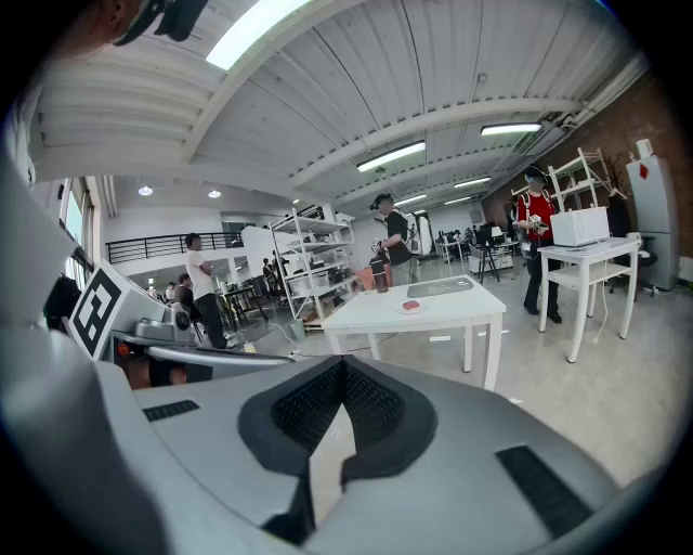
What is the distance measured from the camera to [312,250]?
329.6cm

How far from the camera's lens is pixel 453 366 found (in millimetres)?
1103

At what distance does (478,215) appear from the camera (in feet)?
16.013

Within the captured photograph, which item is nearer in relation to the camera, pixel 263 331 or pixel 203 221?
pixel 263 331

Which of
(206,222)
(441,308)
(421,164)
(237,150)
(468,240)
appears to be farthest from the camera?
(206,222)

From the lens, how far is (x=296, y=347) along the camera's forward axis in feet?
7.086

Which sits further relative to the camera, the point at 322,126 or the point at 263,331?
the point at 263,331

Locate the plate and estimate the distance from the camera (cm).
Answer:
[412,307], 69.2 cm

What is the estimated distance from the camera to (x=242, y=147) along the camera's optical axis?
184.1 cm

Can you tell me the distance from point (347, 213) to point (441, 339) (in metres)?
5.238

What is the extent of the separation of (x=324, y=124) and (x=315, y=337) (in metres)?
3.160

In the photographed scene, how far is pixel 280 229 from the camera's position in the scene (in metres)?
2.675

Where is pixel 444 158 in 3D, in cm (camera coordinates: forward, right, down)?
(316.9, 245.2, -285.1)

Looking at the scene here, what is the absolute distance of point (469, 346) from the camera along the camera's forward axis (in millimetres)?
967

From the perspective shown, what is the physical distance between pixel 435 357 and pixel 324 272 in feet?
6.522

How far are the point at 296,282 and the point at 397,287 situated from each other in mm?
1888

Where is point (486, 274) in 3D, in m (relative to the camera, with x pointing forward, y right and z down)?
(2.959, 3.139, 0.011)

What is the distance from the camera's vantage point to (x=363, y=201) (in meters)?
5.173
